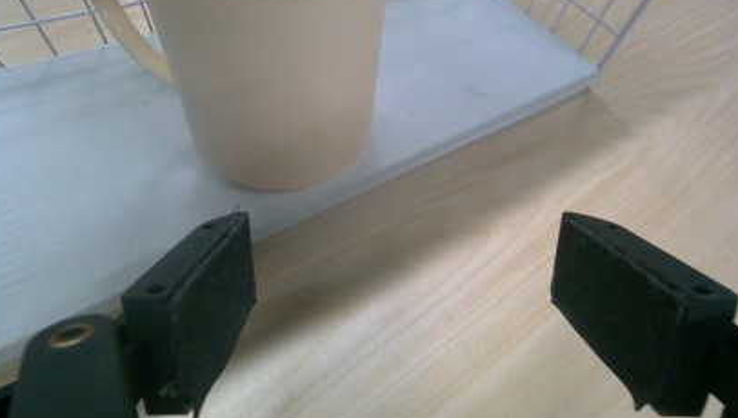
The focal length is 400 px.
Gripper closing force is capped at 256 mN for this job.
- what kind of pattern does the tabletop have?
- Light wood grain
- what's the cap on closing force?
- 256 mN
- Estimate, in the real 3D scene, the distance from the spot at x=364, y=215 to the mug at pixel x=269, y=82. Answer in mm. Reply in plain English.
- Looks like 86 mm.
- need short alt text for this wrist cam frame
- Gripper view of a mug on a shelf
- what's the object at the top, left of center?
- It's a plain cream mug with a handle.
